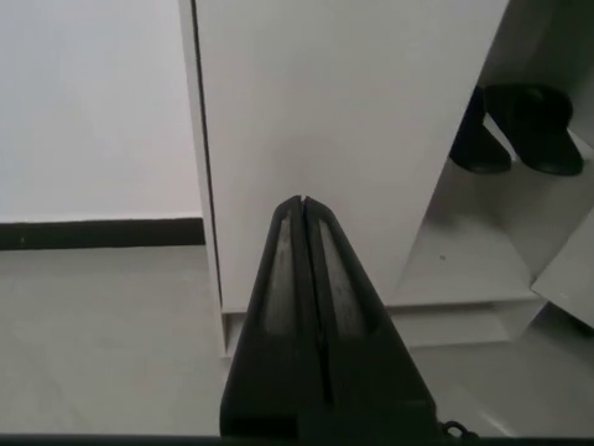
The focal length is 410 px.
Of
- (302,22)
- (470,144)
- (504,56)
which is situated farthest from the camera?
(504,56)

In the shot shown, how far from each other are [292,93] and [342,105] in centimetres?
4.3

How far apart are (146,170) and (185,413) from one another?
0.369m

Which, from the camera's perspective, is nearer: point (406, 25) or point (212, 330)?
point (406, 25)

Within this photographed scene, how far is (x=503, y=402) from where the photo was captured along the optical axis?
600mm

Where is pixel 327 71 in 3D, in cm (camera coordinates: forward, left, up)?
(30.3, -2.2, 11.2)

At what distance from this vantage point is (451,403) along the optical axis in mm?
594

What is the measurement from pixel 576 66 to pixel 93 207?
0.725 metres

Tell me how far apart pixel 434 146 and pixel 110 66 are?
42.2 cm

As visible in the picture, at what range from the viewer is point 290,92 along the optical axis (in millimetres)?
308

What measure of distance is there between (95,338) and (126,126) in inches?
13.00

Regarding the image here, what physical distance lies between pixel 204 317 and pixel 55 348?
0.232 meters

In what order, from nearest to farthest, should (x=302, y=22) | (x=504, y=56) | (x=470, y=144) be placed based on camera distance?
(x=302, y=22) → (x=470, y=144) → (x=504, y=56)

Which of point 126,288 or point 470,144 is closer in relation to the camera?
point 470,144

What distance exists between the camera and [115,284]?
2.220ft

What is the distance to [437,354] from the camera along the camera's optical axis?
0.644 m

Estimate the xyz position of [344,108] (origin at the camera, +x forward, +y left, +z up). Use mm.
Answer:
(327, -38, 91)

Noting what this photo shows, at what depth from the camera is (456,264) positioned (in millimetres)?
612

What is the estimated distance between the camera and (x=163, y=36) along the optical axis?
50.6 centimetres

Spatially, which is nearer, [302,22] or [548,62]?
[302,22]

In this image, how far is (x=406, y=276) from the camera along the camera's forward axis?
58.6 centimetres

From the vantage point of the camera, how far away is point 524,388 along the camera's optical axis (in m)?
0.618

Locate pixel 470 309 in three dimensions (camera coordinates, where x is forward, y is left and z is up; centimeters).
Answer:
(68.6, -28.7, -14.3)
